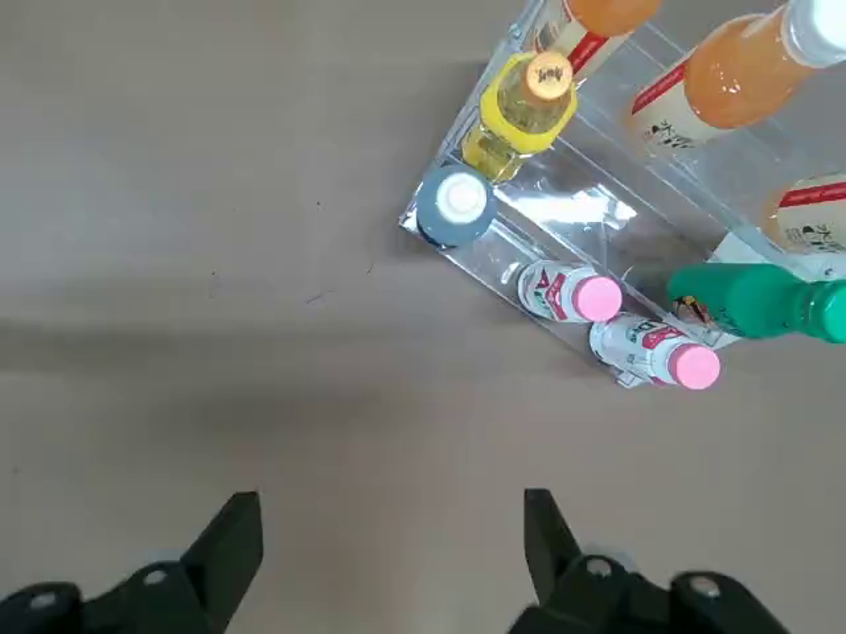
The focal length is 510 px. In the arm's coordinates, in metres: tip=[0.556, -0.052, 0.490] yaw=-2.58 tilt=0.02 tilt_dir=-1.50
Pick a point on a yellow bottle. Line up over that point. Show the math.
Yellow bottle: pixel (526, 106)
Spot straight below the gripper: (415, 324)
Error right in the image ≈ 0.076 m
Error up in the image ≈ 0.174 m
Image right, in the arm's axes = (cos(yaw), sin(yaw)) = (cos(-2.58), sin(-2.58)) = (-0.846, -0.533)
Image up, in the arm's axes = (-sin(yaw), cos(yaw)) = (0.533, -0.846)
Move = error right × image right + error up × image up = 0.076 × (-0.846, -0.533) + 0.174 × (0.533, -0.846) = (0.028, -0.188) m
Target = tip + move = (0.556, -0.052) + (0.028, -0.188) = (0.584, -0.240) m
Length of the move = √(0.028² + (-0.188)²) = 0.190 m
Lined up to begin with (within 0.02 m)? 0.190 ≥ 0.02, so no
